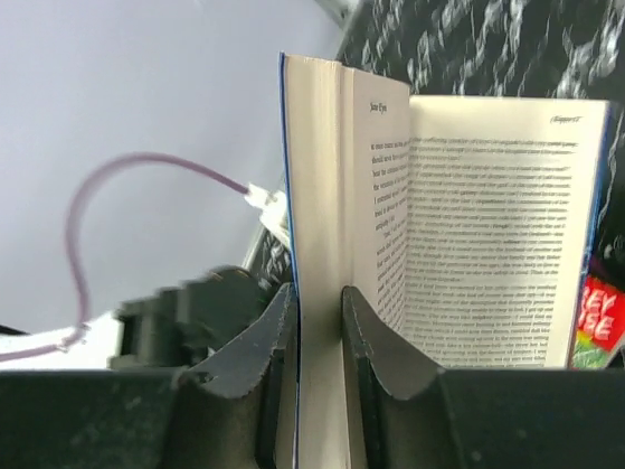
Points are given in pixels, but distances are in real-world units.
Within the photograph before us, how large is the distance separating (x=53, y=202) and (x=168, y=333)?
460 mm

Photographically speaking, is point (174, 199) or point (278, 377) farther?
point (174, 199)

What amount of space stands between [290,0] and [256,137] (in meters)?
0.294

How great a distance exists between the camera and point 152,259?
84.2cm

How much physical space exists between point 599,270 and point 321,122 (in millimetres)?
461

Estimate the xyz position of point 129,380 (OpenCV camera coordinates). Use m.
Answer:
(-0.014, 0.011, 0.035)

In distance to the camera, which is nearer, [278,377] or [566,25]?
[278,377]

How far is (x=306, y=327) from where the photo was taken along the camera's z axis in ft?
0.475

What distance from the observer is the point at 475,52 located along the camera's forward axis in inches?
26.67

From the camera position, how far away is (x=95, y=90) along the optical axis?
720 mm

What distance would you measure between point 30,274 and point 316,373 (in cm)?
72.6

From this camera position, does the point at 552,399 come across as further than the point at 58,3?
No

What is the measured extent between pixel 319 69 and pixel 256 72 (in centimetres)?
83.6

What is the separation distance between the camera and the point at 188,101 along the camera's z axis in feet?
2.703

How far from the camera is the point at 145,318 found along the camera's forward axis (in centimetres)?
40.2

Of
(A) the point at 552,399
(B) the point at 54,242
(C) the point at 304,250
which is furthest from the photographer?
(B) the point at 54,242

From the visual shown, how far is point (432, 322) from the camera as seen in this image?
0.855 feet

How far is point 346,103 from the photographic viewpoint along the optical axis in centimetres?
13.3

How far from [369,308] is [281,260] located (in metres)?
0.717

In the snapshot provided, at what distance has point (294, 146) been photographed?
13.3 cm

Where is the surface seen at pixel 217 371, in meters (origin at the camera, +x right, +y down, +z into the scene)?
(-0.017, 0.024, 0.077)

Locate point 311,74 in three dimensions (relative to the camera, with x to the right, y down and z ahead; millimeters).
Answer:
(0, -46, 127)

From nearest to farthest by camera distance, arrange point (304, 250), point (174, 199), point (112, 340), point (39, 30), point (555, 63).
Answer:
point (304, 250) → point (112, 340) → point (555, 63) → point (39, 30) → point (174, 199)
